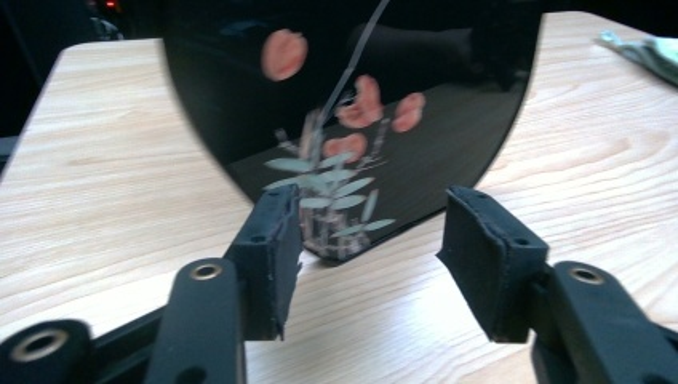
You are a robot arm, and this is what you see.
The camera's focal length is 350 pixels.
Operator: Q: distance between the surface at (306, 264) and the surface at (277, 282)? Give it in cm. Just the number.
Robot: 11.8
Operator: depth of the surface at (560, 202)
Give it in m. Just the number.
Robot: 0.241
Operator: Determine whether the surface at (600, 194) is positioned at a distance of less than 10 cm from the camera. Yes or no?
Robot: No.
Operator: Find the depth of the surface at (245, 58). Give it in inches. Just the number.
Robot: 4.7
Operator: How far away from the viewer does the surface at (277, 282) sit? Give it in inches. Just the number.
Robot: 3.0
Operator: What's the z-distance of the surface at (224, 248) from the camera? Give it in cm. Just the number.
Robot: 19.6
